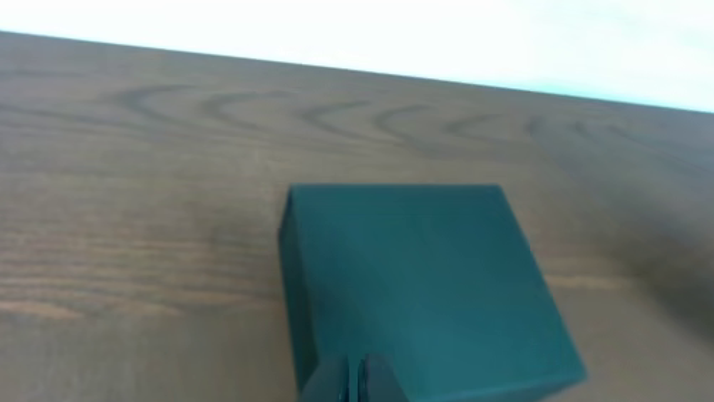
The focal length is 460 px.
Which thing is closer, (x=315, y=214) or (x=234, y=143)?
(x=315, y=214)

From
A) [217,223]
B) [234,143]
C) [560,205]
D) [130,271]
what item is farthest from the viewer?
[560,205]

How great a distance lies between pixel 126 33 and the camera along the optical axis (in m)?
0.55

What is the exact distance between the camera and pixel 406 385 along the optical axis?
0.30m

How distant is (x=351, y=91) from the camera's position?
0.61 metres

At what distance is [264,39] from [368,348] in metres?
0.44

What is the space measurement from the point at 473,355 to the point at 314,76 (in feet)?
1.35

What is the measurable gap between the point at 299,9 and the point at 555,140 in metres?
0.40

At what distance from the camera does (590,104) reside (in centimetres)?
75.8

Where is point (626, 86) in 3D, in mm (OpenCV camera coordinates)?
(453, -193, 783)

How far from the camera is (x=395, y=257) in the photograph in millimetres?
356

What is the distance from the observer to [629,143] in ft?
2.36

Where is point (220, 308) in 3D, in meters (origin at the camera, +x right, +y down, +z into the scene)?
(-0.113, 0.089, 0.379)

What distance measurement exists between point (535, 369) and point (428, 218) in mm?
140

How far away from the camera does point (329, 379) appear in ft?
0.25

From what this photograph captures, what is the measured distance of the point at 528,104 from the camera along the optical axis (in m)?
0.70

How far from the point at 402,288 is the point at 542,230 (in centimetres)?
27.5

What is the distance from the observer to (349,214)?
0.37 m

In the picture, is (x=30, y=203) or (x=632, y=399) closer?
(x=30, y=203)

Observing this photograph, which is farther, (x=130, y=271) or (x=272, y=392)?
(x=130, y=271)

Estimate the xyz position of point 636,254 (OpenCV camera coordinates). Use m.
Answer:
(0.340, 0.065, 0.563)

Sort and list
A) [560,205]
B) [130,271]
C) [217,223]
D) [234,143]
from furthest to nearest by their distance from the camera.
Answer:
[560,205] > [234,143] > [217,223] > [130,271]

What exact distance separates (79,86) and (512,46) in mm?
564
